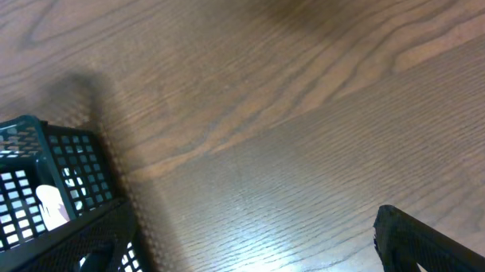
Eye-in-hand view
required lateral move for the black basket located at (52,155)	Left
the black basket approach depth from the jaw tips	14.1 centimeters
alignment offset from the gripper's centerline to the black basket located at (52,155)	Left by 19.5 centimeters, down by 5.7 centimeters
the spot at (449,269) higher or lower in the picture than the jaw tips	Lower
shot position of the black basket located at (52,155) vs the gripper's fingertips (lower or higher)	Higher
